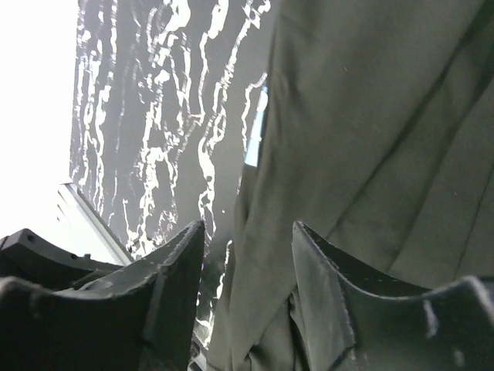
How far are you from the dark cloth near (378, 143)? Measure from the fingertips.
approx 8.6 centimeters
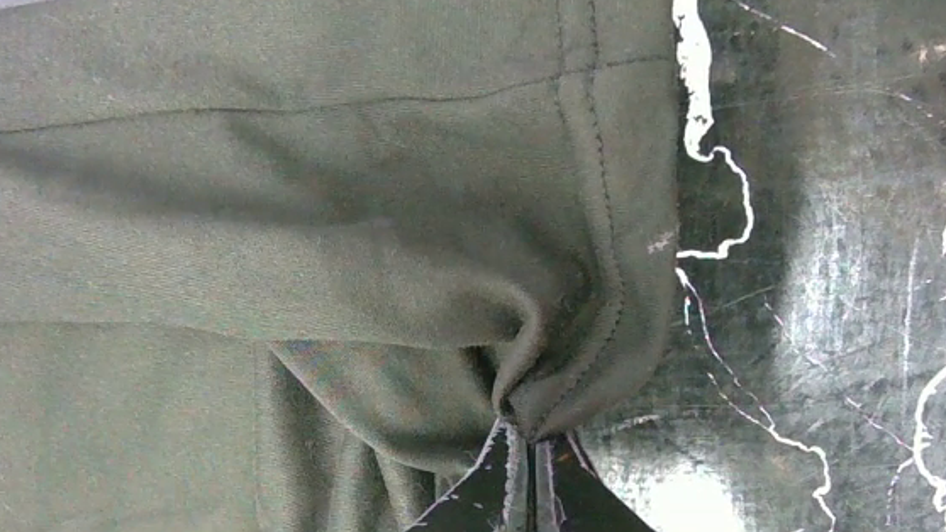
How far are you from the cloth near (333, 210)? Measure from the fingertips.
approx 6.4 centimeters
